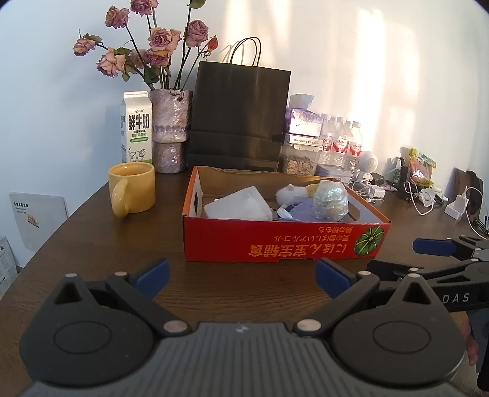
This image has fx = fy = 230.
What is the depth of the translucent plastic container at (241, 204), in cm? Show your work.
Actual size ≈ 8.3 cm
Opposite edges: (210, 202), (267, 203)
Size in pixels = √((267 − 210)² + (203 − 202)²) = 57 px
Distance = focal length × actual size ÷ size in pixels = 230 × 8.3 ÷ 57 = 33.5 cm
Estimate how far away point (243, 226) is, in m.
0.282
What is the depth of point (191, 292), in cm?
25.1
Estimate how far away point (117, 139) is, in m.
0.667
